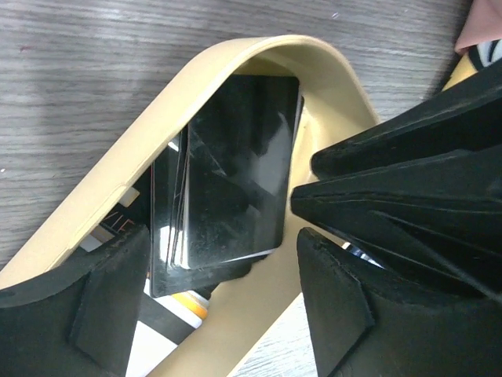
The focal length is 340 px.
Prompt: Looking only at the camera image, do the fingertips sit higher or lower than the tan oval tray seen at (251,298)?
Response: The fingertips are higher in the camera image.

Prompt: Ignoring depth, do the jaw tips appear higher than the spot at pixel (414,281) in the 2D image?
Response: Yes.

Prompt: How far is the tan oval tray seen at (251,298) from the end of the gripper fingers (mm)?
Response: That's about 42 mm.

